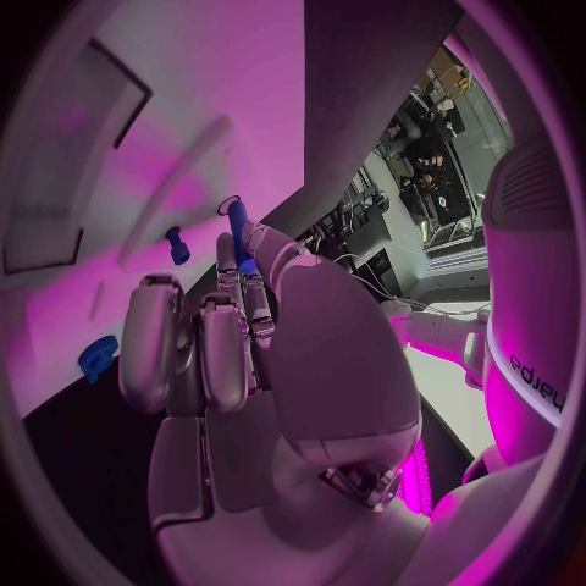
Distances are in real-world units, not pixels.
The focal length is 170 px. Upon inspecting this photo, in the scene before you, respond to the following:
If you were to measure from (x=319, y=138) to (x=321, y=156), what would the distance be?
0.044 m

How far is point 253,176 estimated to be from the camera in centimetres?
12.4

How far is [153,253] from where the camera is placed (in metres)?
0.100

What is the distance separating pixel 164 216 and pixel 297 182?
0.558 feet

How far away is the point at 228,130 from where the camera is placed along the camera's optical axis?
0.071m

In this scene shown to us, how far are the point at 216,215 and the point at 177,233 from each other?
0.130 feet

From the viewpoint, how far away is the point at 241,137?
0.082 m

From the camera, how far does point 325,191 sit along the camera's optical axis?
0.330 meters

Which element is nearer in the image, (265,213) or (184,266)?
(184,266)

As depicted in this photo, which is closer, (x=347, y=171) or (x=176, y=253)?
(x=176, y=253)

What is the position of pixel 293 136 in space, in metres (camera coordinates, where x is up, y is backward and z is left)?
(0.104, -0.113, -0.004)

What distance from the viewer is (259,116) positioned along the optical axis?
76 millimetres

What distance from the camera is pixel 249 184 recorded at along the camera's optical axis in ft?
0.429

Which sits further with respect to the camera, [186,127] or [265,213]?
[265,213]

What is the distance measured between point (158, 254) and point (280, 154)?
0.122m

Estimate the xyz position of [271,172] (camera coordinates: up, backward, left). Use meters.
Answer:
(0.091, -0.140, 0.016)

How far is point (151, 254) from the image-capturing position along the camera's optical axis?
0.328ft
